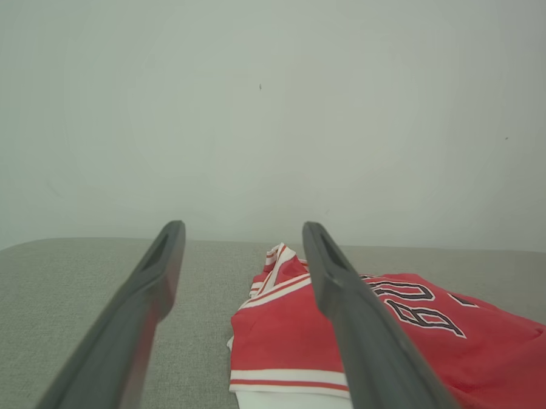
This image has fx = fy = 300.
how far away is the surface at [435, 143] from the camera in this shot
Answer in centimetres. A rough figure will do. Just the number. 69
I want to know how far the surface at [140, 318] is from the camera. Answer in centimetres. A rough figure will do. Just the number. 7
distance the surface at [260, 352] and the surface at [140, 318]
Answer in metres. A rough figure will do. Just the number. 0.20
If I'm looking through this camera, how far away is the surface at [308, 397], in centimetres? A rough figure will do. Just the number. 23
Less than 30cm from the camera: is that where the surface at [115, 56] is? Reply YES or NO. NO
